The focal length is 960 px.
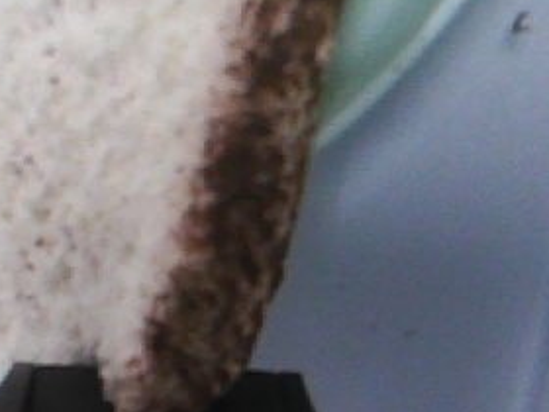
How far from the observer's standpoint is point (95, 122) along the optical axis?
4.33 inches

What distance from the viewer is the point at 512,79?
0.406ft

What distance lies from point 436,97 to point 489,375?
0.128ft

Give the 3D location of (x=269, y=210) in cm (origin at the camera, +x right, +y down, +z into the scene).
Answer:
(-0.1, 0.1, 10.1)

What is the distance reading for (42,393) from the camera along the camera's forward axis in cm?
10.3

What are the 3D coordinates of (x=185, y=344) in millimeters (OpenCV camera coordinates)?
(-9, 15, 101)

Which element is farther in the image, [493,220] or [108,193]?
[493,220]

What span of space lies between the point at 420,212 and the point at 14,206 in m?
0.054

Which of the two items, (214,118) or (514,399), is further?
(514,399)

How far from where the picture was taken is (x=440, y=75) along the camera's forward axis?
12.7 cm

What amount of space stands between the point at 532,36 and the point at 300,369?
0.192ft

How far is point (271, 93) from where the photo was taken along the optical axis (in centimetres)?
9.9

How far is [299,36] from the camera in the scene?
9.8cm

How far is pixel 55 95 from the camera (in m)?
0.113

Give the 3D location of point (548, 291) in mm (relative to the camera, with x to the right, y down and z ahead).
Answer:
(35, 11, 130)

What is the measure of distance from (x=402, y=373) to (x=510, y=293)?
0.020m

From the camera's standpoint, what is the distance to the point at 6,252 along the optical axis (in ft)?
0.395

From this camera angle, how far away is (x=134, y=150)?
0.349 ft

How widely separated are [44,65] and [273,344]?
0.059 meters

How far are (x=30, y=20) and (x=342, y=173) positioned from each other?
1.91 inches
